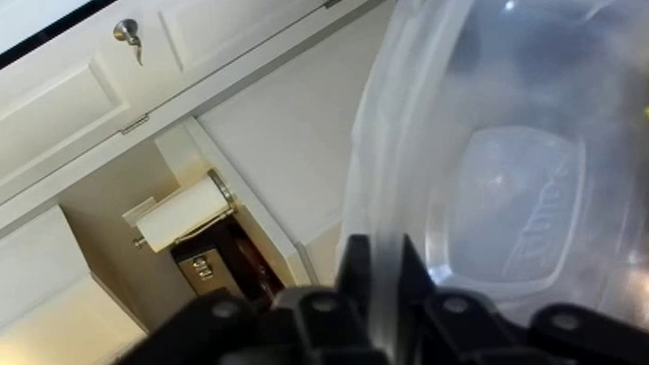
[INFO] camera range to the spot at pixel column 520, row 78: 0.22 meters.
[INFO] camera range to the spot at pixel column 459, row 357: 0.11 meters.
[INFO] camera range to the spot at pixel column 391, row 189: 0.16 meters.
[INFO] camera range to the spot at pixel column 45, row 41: 1.41 meters.
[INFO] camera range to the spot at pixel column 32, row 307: 1.71 meters.
